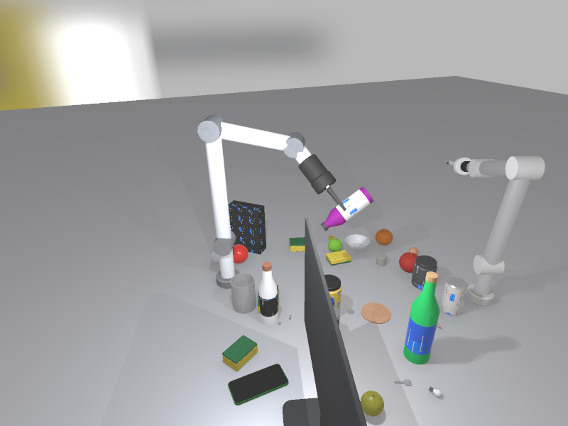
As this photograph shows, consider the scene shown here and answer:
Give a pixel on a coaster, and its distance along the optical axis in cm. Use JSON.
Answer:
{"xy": [375, 313], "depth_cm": 130.7}

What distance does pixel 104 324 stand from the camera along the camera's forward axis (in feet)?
4.23

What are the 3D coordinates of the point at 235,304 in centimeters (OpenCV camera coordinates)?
(-17.1, 32.4, 131.9)

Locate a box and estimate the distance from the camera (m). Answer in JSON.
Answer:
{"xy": [248, 225], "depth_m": 1.609}

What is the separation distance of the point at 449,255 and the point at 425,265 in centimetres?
31.9

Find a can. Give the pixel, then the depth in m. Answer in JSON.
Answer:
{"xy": [454, 296], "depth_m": 1.256}

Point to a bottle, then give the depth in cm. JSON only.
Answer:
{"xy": [422, 323], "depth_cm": 104.6}

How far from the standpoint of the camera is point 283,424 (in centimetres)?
95.1

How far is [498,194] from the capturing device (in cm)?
216.7

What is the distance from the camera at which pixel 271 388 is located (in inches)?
41.07

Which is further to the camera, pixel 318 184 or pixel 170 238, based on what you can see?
pixel 170 238

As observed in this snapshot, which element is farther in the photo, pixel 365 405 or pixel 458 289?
pixel 458 289

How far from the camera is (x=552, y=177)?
236.8 centimetres

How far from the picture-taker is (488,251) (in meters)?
1.26

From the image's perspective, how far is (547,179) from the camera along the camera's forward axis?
7.673 feet

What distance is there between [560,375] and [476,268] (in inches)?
15.07

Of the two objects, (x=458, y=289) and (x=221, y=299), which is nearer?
(x=458, y=289)

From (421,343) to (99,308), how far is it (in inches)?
43.52

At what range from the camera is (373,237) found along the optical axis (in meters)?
1.77

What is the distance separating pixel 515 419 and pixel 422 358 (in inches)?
10.10

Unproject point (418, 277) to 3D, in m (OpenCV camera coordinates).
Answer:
(0.503, 0.240, 1.402)
